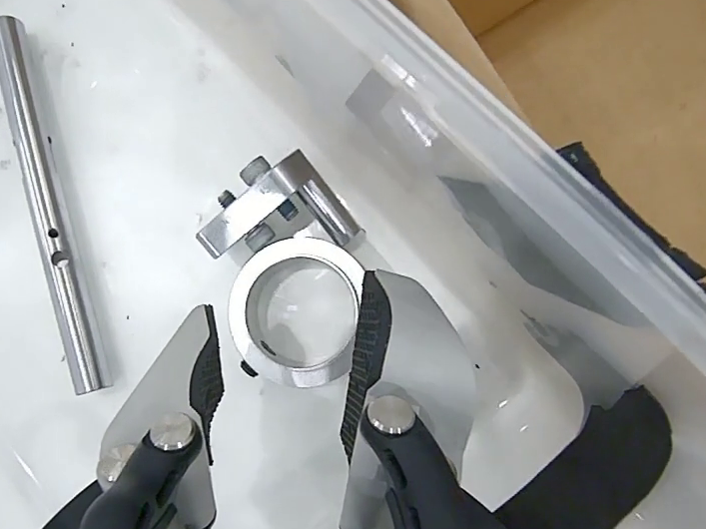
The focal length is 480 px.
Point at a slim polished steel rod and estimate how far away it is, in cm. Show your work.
Position in the image: (47, 202)
Edge pixels: (1, 16), (94, 390)
Span in the image = √((94 − 1)² + (390 − 16)²) = 385 px
Physical span ≈ 15.2 cm
Depth = focal length × physical span ÷ span in the image = 480 × 15.2 ÷ 385 = 19.0 cm
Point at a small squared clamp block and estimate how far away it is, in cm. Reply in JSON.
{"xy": [274, 202], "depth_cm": 15.8}
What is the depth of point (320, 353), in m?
0.17
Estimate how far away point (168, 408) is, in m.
0.10
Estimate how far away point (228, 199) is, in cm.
17.1
